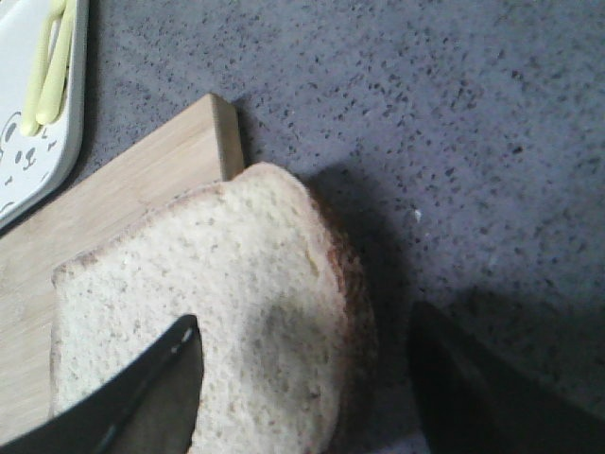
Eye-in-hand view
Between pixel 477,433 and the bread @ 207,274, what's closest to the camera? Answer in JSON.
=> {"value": "pixel 477,433"}
